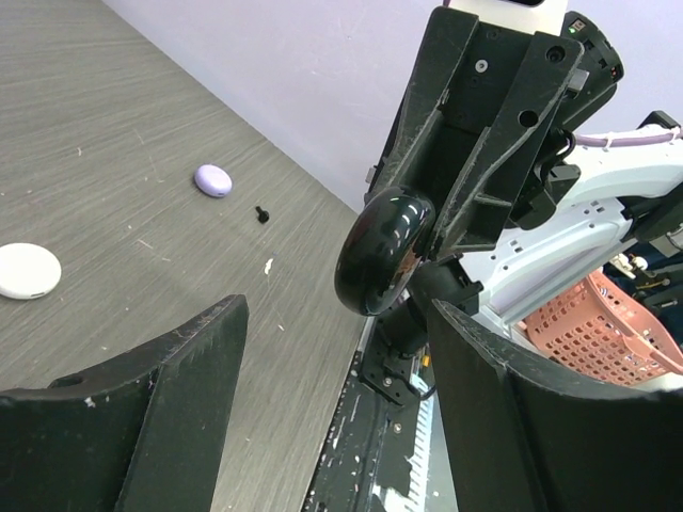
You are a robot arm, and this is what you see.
Between pixel column 372, row 299 and pixel column 639, row 184, the nearer to the camera turns out to be pixel column 372, row 299.
For pixel column 602, row 373 versus pixel column 217, row 489, closer to the camera is pixel column 217, row 489.
Looking at pixel column 183, row 287 and pixel column 322, row 125, the camera sits closer to pixel column 183, row 287.
Going straight from pixel column 183, row 287 to pixel column 322, row 125 covers 44.6 cm.
In this image, the depth of pixel column 556, row 235 is roughly 48.0 cm.
Taking depth into account, pixel column 602, row 373 and pixel column 217, row 489 are 82.4 cm apart.
The distance separating pixel column 639, row 184 and pixel column 372, row 299 is roughly 39.7 cm.
